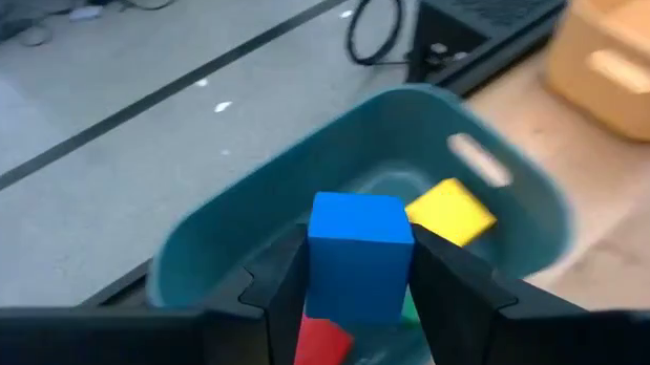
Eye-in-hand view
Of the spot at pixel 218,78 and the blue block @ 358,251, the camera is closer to the blue block @ 358,251.
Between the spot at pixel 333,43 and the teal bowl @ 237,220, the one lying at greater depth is the spot at pixel 333,43.
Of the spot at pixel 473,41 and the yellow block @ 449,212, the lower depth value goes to the yellow block @ 449,212.
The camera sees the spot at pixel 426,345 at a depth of 15.0 centimetres.
